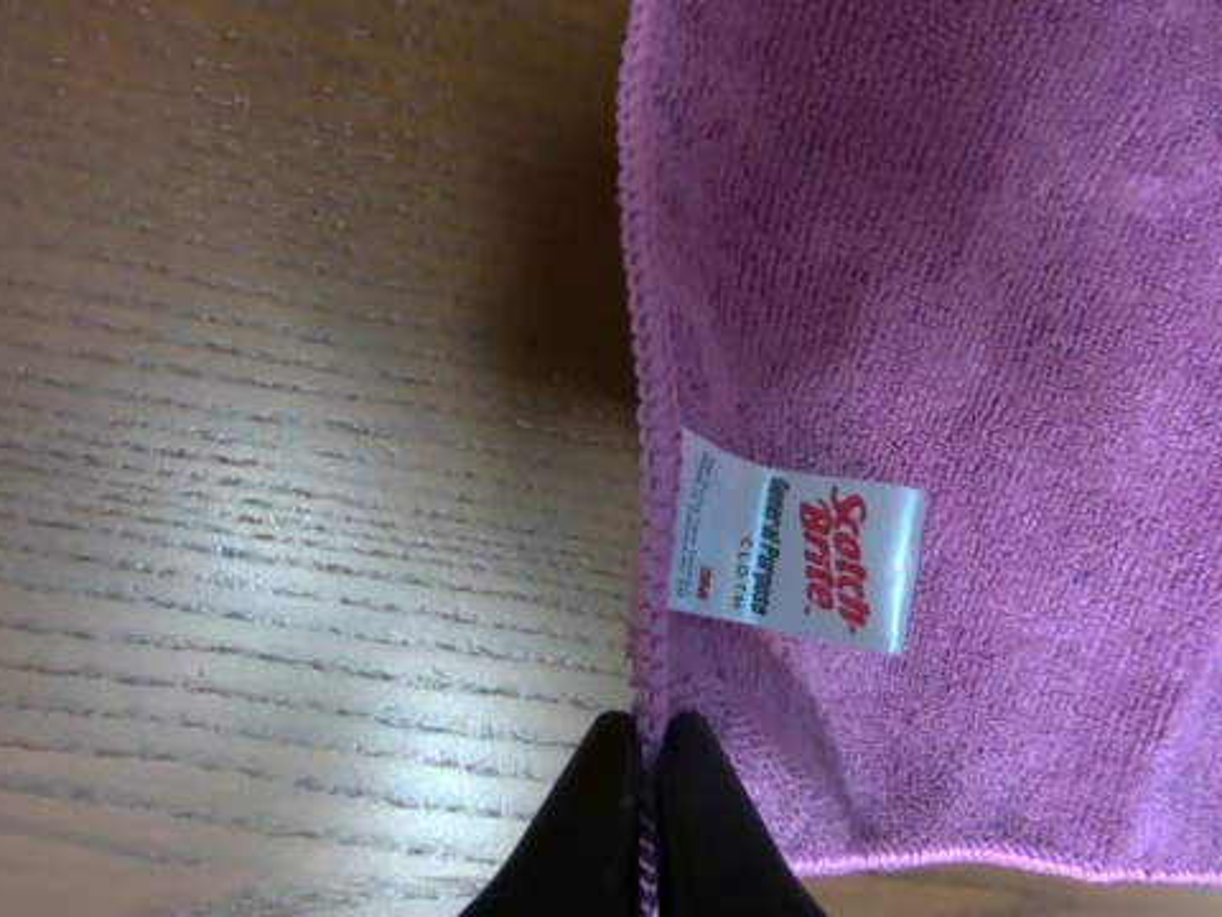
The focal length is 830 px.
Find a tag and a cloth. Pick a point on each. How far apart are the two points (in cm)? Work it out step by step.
Tag: pixel (795, 543), depth: about 13.5 cm
Cloth: pixel (1037, 238), depth: about 13.2 cm
Difference in the image plane: about 6.2 cm
Depth difference = 13.5 - 13.2 = 0.3 cm
Straight-line distance = sqrt(difference in the image plane^2 + depth difference^2) = sqrt(6.2^2 + 0.3^2) = 6.2 cm
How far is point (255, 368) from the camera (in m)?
0.125
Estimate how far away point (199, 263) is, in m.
0.120
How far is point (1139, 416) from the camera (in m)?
0.140
